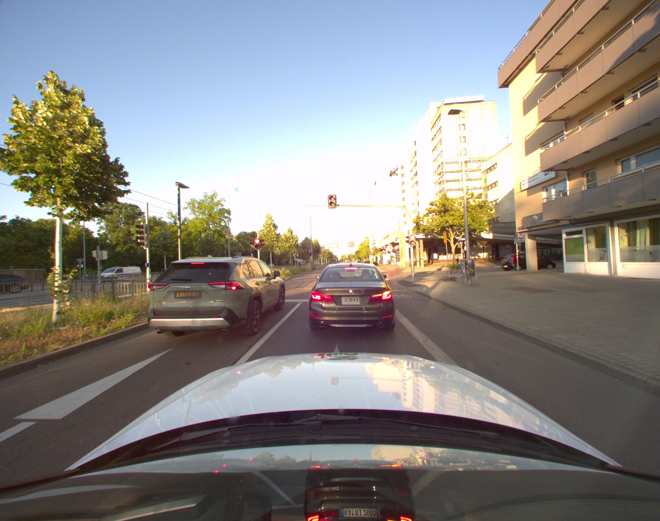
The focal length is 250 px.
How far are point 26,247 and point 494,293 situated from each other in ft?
172

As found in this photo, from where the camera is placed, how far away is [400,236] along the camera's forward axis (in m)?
44.2

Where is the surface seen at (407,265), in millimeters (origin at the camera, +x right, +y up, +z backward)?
(12027, -1008, -40891)

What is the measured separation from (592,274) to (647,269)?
1969mm

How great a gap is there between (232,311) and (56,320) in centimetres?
531

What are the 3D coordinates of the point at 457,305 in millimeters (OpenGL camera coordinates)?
(3717, -1390, -7453)

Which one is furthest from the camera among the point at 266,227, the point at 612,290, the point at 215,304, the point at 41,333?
the point at 266,227

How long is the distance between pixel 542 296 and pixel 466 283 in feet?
14.0

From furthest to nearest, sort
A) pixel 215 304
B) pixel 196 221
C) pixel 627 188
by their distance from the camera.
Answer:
1. pixel 196 221
2. pixel 627 188
3. pixel 215 304

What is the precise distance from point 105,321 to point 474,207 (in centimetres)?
3418

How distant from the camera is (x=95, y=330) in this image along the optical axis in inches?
198

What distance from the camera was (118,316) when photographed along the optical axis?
654 cm

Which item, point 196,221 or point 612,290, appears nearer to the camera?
point 612,290

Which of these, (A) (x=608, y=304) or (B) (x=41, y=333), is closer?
(B) (x=41, y=333)

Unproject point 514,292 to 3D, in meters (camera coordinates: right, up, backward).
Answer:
(6.46, -1.19, -8.88)

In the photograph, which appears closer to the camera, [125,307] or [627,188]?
[125,307]

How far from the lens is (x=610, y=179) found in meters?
11.7

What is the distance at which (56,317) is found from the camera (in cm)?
641

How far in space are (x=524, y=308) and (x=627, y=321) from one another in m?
1.85

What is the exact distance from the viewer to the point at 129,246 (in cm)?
5153

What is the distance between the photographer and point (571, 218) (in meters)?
13.4

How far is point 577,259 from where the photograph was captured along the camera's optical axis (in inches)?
545

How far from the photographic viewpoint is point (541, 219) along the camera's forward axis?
15.7 m
